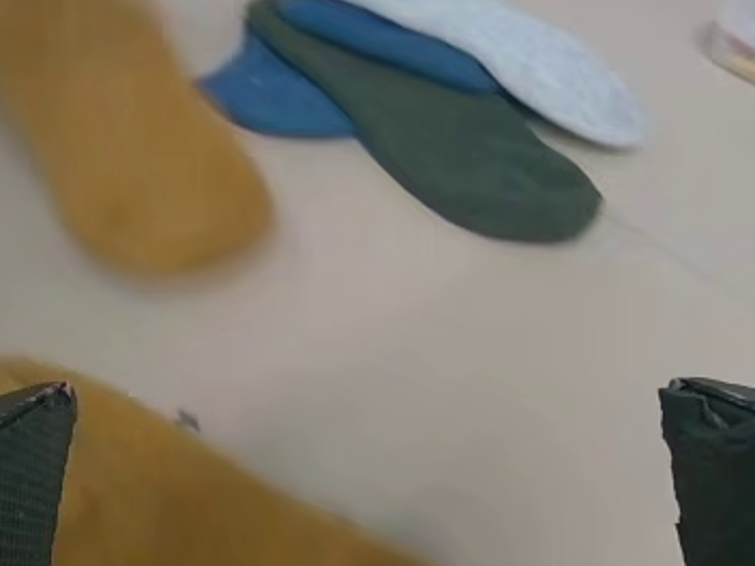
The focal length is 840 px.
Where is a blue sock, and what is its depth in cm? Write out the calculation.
Position in the image: (327, 18)
Edges: (282, 0), (499, 86)
Size in pixels = sqrt((499 - 282)**2 + (86 - 0)**2) = 233 px
True size ~ 10.3 cm
Depth = focal length * true size / size in pixels = 840 * 10.3 / 233 = 37.1 cm
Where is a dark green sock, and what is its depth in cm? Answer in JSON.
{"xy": [464, 155], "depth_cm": 34.3}
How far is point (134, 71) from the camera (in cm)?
32.2
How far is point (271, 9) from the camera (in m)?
0.38
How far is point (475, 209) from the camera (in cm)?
32.6
